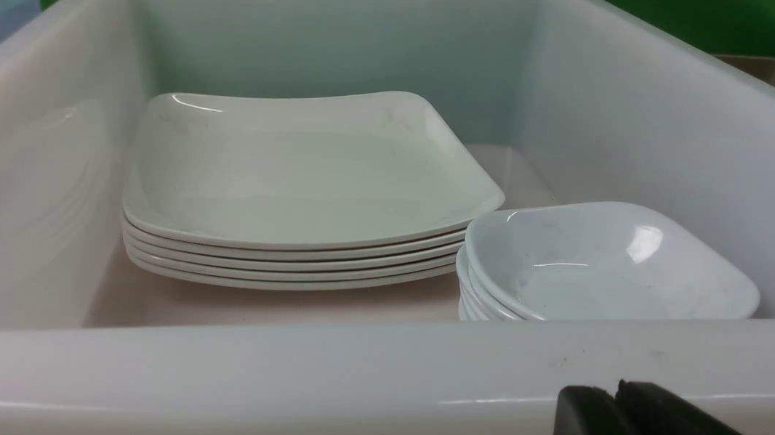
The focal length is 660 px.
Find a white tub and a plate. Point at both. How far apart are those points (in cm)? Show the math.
White tub: at (331, 418), depth ≈ 11.9 cm
Plate: at (341, 171), depth ≈ 46.5 cm
Offset in the image plane ≈ 9.5 cm
Depth offset = 46.5 - 11.9 = 34.6 cm
Distance = sqrt(offset in the image plane^2 + depth offset^2) = sqrt(9.5^2 + 34.6^2) = 35.9 cm
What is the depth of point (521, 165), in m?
0.561
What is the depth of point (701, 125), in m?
0.346
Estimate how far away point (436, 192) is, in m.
0.436
